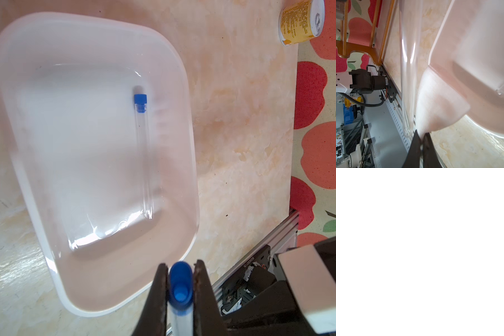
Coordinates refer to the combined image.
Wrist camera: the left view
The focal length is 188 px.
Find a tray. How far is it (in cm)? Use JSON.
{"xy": [89, 35], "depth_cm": 15.4}
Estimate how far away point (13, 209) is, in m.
0.181
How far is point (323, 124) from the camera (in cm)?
55.2
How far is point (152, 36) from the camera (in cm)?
17.4
